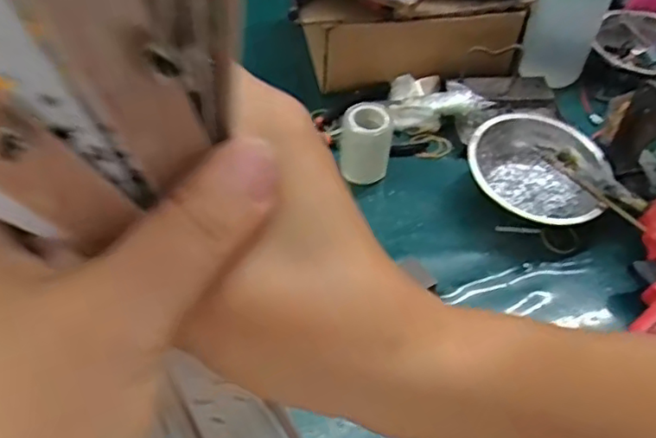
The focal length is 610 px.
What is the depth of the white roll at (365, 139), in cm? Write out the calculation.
Endpoints: (369, 102), (361, 185)
Actual span: about 7.9 cm
Span in pixels = sqrt((369 - 361)^2 + (185 - 102)^2) = 83 px
Depth = focal length * actual span / span in pixels = 610 * 7.9 / 83 = 58.1 cm
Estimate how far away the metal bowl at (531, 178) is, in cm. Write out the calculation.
Endpoints: (470, 171), (612, 172)
Actual span: about 13.0 cm
Span in pixels = sqrt((612 - 470)^2 + (172 - 171)^2) = 142 px
Depth = focal length * actual span / span in pixels = 610 * 13.0 / 142 = 55.8 cm
